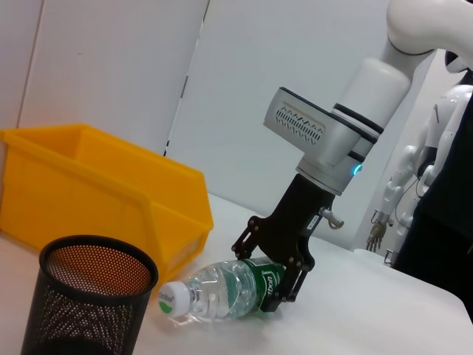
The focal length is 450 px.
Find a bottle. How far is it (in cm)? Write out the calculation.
Position in the image: (221, 289)
Opposite edges: (219, 262), (225, 319)
Apparent span = √((225 − 219)² + (319 − 262)²) = 57 px
Real span ≈ 5.6 cm
Distance from the camera = focal length × real span ÷ apparent span = 450 × 5.6 ÷ 57 = 44.2 cm
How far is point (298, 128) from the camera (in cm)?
45.4
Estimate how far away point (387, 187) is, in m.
2.31
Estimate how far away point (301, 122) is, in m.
0.45
